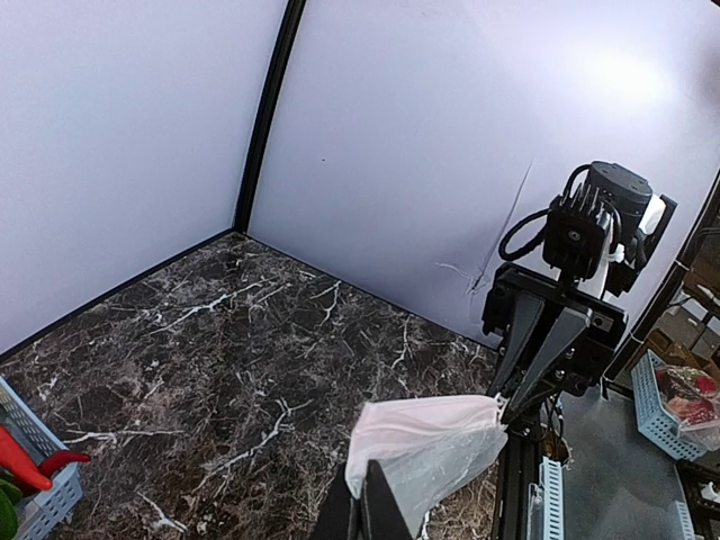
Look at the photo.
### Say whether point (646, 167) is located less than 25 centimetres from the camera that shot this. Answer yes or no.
no

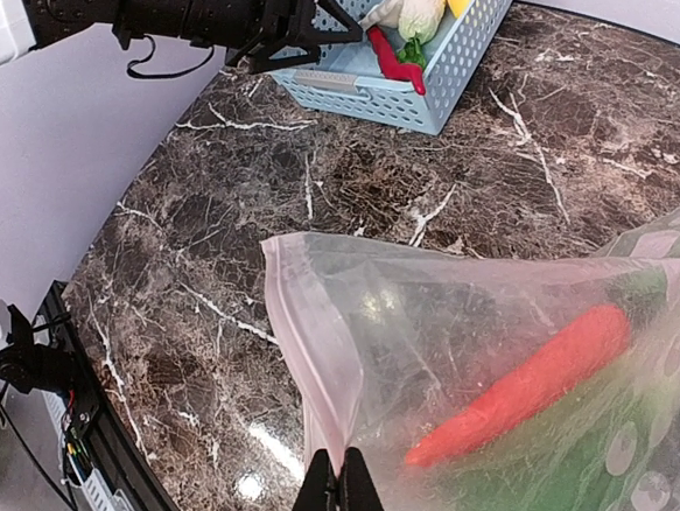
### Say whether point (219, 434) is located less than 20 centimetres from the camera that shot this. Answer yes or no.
no

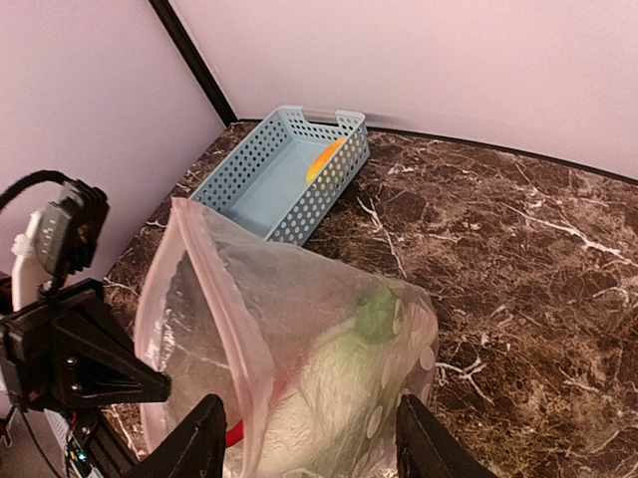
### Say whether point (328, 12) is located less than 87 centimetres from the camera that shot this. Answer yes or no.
yes

